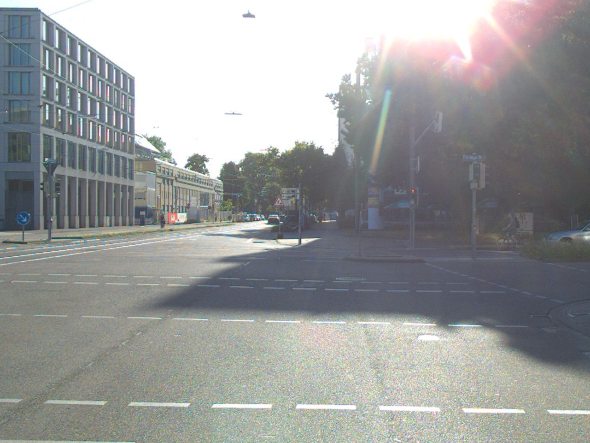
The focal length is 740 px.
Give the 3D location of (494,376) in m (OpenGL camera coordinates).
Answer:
(2.05, -1.51, -7.49)

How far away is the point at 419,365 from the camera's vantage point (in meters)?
8.04

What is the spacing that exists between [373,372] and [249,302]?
631cm

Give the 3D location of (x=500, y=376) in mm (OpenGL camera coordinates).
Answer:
(2103, -1517, -7495)

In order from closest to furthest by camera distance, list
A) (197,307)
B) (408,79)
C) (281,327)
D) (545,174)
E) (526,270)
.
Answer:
(281,327)
(197,307)
(526,270)
(545,174)
(408,79)

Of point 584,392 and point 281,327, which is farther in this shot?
point 281,327

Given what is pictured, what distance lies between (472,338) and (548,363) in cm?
171

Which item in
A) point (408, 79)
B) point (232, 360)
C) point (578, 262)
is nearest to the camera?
point (232, 360)

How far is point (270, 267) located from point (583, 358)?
14.1 m

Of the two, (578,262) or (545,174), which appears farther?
(545,174)

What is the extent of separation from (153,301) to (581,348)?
7727 mm

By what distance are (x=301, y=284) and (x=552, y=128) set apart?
94.9 ft

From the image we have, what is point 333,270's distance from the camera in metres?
21.1

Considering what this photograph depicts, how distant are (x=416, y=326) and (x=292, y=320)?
1908 mm

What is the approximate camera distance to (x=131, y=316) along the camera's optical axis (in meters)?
11.6

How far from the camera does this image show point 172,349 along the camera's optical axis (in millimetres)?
8921

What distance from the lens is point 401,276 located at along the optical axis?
19360mm

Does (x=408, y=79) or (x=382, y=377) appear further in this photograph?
(x=408, y=79)

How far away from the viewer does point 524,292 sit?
15852mm

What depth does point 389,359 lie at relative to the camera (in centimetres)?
832

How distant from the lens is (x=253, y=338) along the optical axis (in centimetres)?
971

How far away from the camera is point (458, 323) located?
37.6 feet

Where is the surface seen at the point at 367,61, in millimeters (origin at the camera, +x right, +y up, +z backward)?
(4971, 10473, -50758)
